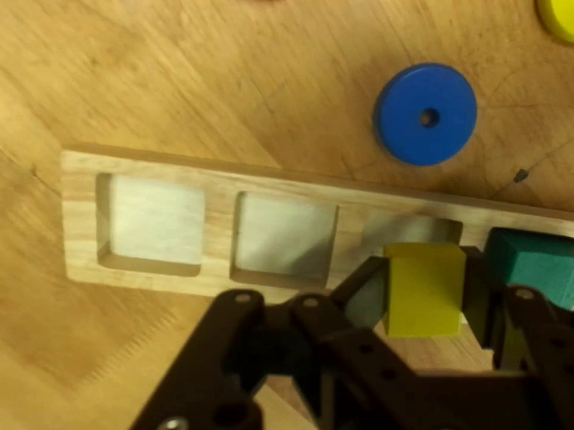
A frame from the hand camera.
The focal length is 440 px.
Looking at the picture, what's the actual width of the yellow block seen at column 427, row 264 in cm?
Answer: 3 cm
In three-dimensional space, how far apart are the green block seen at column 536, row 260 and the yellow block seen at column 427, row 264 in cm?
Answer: 5 cm
